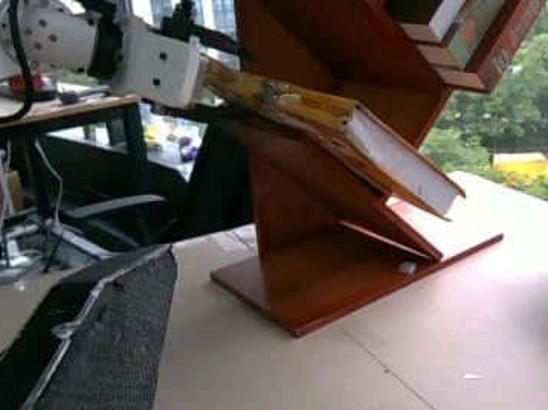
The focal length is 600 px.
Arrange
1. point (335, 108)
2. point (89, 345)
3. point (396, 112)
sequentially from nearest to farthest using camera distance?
point (89, 345)
point (335, 108)
point (396, 112)

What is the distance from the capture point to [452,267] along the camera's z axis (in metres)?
0.59

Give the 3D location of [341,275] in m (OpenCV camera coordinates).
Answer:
(0.066, 0.068, 0.583)

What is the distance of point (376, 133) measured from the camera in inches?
16.25

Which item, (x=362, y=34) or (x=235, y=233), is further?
(x=235, y=233)

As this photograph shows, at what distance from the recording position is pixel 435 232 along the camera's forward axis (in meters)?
0.66

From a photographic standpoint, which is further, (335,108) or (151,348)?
(335,108)

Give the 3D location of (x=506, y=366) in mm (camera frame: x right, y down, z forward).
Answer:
(172, 120, 432)

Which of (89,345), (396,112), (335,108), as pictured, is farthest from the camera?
(396,112)

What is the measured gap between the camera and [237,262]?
631mm

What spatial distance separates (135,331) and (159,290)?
0.040 feet

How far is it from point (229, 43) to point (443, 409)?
323 millimetres

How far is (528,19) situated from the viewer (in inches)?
18.74

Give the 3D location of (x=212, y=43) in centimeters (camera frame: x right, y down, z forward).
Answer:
(-4.7, -12.8, 47.9)

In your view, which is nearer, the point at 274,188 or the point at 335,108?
the point at 335,108

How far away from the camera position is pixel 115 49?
1.514ft

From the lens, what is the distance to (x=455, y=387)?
413 millimetres

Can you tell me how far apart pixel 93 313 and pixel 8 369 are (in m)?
0.01

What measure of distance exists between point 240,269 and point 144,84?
232 mm

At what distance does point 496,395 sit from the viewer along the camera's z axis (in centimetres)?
40.0

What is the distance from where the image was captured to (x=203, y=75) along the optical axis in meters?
0.47

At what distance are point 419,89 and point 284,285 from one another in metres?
0.22

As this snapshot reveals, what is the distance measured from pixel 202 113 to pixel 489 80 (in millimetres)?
233
